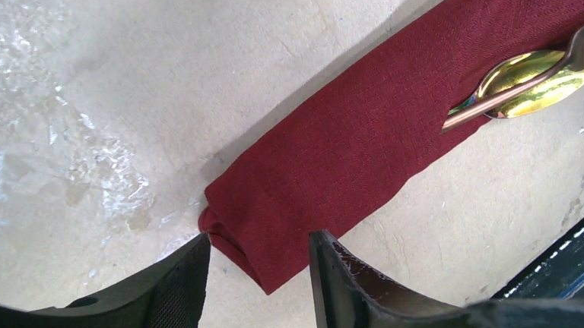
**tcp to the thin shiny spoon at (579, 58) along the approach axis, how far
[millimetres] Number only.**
115

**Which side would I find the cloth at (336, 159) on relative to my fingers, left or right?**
right

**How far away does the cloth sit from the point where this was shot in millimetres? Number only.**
184

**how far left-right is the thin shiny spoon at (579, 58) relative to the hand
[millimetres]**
right by 197

